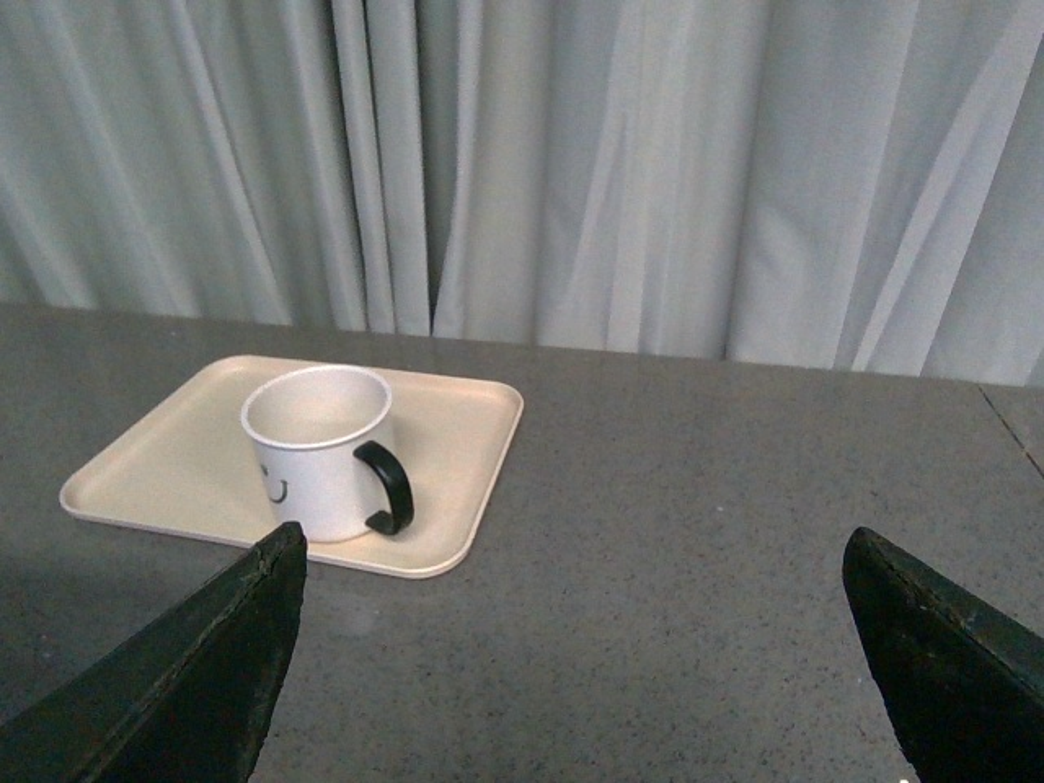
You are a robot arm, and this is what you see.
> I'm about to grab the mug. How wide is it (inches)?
3.3
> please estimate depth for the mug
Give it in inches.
18.2
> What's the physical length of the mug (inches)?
4.7
